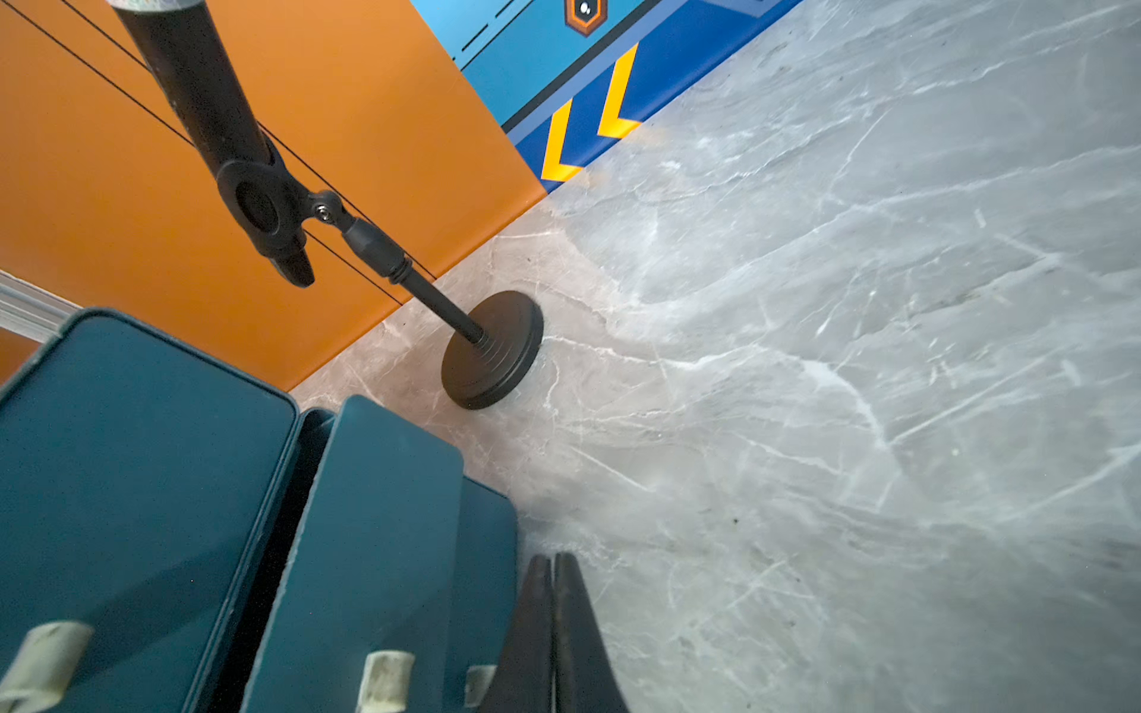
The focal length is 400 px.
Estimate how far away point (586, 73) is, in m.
0.434
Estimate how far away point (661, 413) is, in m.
0.250
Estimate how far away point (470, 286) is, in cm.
47.6
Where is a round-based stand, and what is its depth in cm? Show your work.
Position in the image: (481, 372)
Endpoints: (454, 402), (530, 298)
Size in the image = √((530 − 454)² + (402 − 298)²) = 129 px
Real size ≈ 11.0 cm
Depth = focal length × real size / size in the image = 400 × 11.0 / 129 = 34.1 cm
